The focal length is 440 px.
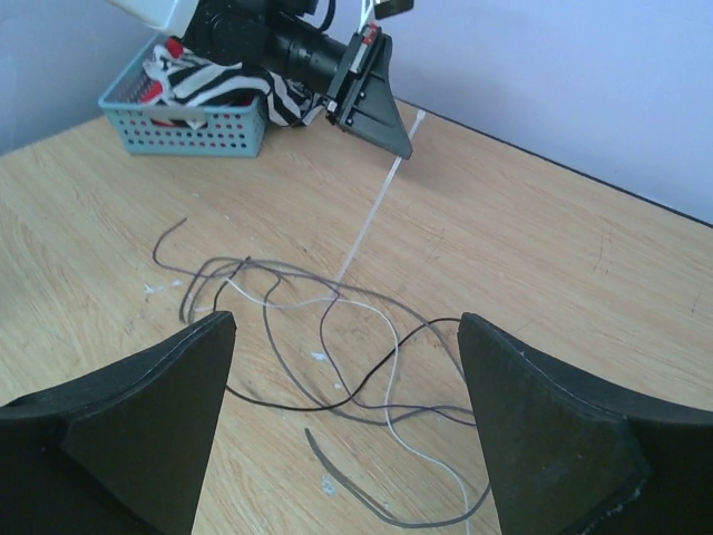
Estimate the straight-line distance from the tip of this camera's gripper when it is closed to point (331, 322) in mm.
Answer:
295

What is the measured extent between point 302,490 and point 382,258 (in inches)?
10.18

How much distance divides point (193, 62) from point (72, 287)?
40.2 centimetres

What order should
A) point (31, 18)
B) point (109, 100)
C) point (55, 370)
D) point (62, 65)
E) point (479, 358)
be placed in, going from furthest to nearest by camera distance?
1. point (62, 65)
2. point (31, 18)
3. point (109, 100)
4. point (55, 370)
5. point (479, 358)

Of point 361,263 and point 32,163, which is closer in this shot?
point 361,263

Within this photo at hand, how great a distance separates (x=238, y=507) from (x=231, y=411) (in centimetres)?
7.8

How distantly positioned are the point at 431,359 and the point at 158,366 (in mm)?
345

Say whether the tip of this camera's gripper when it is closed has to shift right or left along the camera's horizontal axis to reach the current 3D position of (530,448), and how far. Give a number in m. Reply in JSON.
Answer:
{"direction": "right", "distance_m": 0.041}

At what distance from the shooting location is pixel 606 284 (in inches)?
18.79

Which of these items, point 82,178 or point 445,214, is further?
point 82,178

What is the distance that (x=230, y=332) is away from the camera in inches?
5.66

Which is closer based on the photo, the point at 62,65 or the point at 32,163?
the point at 32,163

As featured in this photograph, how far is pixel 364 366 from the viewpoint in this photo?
40.9 centimetres

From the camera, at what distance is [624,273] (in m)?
0.488

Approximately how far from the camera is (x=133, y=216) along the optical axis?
0.545 metres

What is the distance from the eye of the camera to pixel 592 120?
1.983 feet

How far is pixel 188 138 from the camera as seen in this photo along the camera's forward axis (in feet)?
1.989

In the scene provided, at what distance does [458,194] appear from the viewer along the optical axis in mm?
581

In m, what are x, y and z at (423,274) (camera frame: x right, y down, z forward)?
(0.072, 0.005, 0.486)

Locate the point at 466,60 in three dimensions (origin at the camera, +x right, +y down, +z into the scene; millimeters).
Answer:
(167, -327, 679)

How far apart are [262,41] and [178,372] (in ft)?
1.363

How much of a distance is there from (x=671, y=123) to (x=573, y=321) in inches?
12.19

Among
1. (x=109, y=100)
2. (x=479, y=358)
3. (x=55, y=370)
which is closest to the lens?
(x=479, y=358)

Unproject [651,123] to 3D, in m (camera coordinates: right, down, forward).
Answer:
(0.377, -0.190, 0.558)

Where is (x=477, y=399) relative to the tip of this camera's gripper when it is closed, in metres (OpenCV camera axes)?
(0.041, 0.020, -0.020)

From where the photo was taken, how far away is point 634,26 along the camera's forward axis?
20.21 inches

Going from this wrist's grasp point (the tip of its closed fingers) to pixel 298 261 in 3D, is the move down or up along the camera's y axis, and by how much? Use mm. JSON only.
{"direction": "up", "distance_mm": 28}
